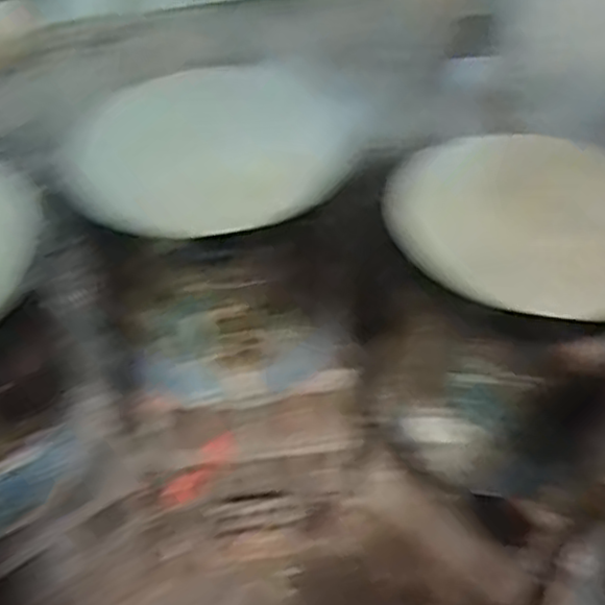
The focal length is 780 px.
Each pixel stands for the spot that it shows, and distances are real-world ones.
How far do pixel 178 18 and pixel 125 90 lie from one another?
0.161 meters

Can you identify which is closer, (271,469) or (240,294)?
(240,294)

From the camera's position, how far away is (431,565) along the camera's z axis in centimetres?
149.1

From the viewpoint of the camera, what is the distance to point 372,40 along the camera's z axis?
1457 millimetres

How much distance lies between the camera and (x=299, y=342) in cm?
122.2

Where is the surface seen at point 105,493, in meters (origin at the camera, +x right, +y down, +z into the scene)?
(-0.380, 0.372, 1.534)

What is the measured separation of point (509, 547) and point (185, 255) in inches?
29.97

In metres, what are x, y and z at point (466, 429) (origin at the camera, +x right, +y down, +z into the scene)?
(0.239, 0.185, 1.117)

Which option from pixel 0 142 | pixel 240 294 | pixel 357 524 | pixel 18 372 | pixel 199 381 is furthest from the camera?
pixel 357 524

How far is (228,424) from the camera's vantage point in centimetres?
150.6

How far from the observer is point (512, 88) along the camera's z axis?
157.7cm

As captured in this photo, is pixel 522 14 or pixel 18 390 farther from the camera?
pixel 522 14

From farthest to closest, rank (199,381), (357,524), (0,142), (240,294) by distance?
1. (357,524)
2. (0,142)
3. (199,381)
4. (240,294)

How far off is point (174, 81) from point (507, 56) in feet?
2.142

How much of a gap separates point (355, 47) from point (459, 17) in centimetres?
21.3

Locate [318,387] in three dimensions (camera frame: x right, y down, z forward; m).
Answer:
(0.031, 0.158, 1.448)

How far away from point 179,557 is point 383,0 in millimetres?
1150

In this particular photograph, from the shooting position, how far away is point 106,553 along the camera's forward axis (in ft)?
5.267

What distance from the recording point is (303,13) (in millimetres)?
1429

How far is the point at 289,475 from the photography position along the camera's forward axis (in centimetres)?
164.9

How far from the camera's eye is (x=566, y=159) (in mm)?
1093

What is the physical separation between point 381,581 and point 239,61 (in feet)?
3.375

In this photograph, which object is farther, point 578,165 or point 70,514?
point 70,514
